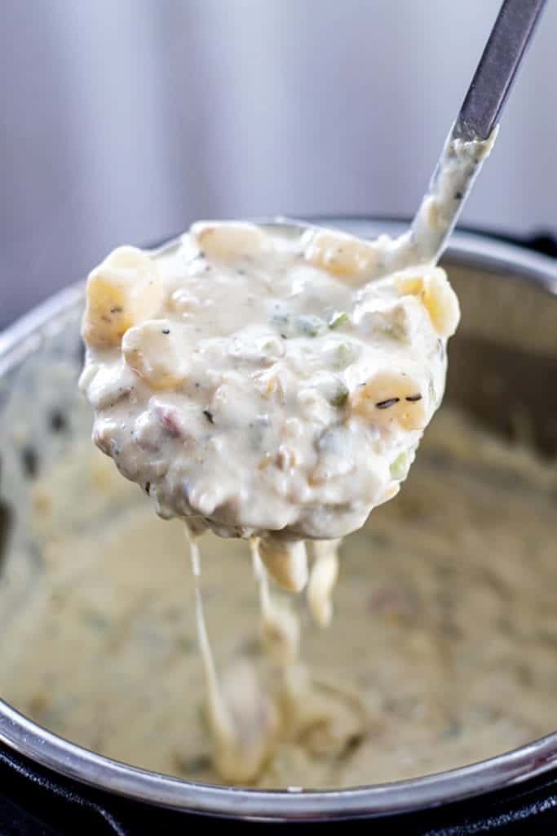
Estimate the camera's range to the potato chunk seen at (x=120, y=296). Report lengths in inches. About 14.4 in.
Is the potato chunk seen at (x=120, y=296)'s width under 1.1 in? Yes.
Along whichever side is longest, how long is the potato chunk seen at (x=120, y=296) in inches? About 0.9 in.
